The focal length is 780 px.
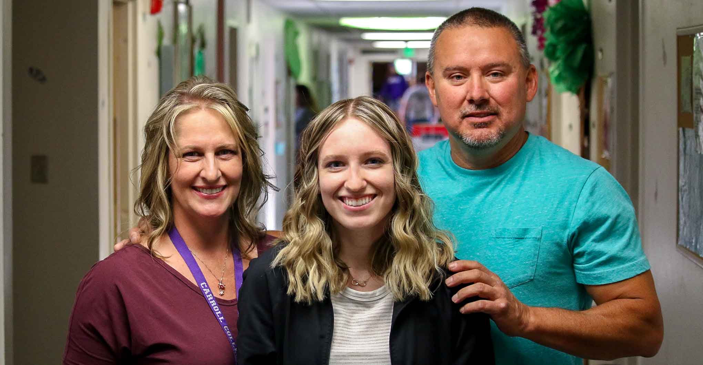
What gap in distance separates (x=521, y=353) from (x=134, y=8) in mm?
3379

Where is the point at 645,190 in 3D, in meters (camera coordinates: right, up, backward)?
(1.02, -0.03, -2.72)

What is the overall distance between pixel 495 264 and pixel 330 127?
48cm

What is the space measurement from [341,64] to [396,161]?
14.6 m

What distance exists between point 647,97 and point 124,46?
9.54 ft

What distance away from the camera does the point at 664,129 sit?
2367 millimetres

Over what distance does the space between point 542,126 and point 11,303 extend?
152 inches

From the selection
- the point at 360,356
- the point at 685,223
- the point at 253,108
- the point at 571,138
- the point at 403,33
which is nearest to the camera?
the point at 360,356

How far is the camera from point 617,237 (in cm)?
167

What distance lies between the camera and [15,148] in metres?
3.43

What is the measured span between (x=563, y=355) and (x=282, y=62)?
8.17 metres

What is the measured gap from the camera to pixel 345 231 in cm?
168

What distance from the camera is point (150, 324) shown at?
1.71 meters

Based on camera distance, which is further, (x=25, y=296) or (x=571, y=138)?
(x=571, y=138)

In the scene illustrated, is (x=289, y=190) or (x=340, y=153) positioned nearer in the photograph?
(x=340, y=153)

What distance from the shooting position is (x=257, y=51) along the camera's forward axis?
26.8 ft

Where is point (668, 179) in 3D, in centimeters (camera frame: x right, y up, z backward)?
(94, 1, -233)

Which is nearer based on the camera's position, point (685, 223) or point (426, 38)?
point (685, 223)

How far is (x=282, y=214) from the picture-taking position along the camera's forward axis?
934cm

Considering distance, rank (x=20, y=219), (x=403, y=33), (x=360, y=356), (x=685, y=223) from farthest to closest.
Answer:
1. (x=403, y=33)
2. (x=20, y=219)
3. (x=685, y=223)
4. (x=360, y=356)

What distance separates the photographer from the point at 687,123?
6.74ft

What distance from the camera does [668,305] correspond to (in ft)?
7.84

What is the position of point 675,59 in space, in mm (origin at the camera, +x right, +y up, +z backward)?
(899, 342, -2176)
